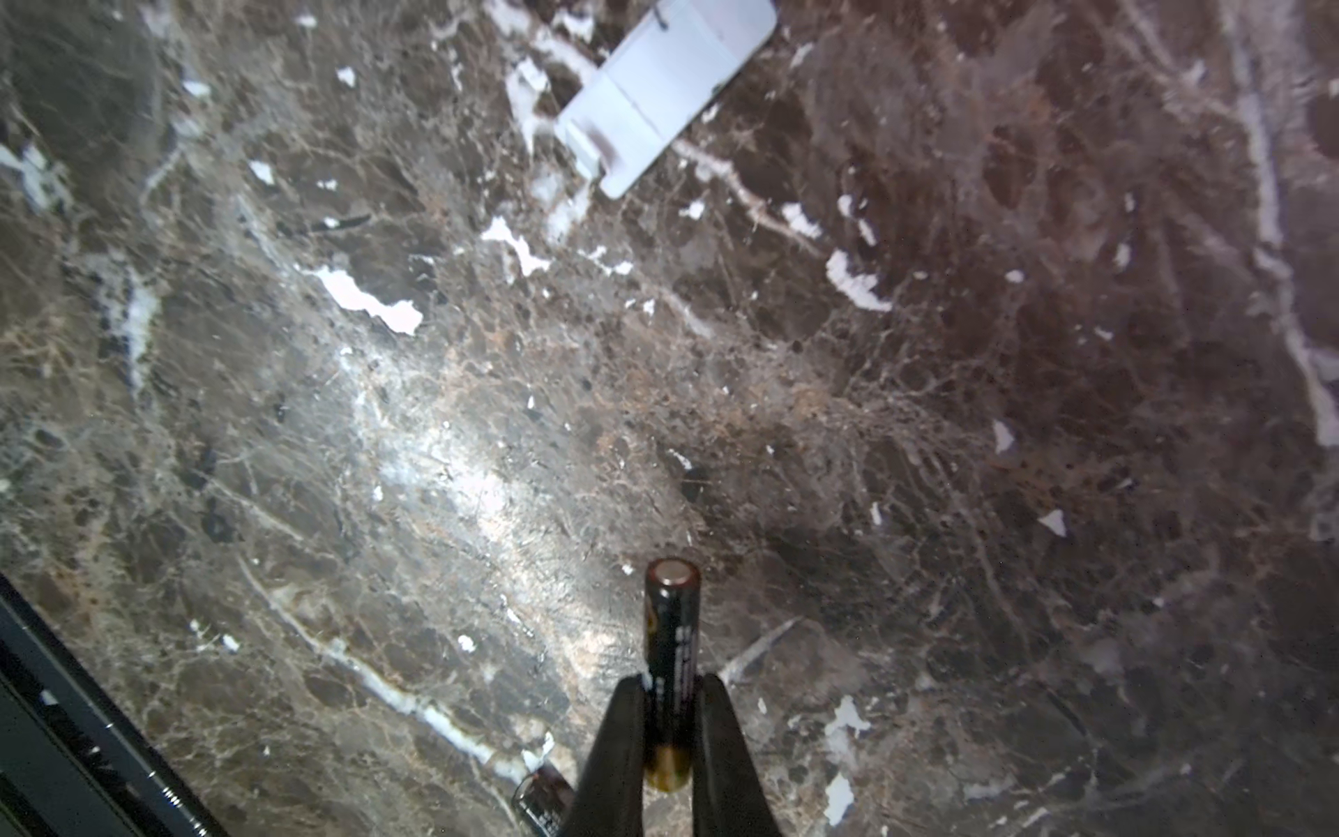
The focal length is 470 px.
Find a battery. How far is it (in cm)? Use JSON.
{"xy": [671, 577], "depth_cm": 8.0}
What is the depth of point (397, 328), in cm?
13.2
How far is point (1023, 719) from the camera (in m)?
0.14
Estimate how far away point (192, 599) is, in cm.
14.1
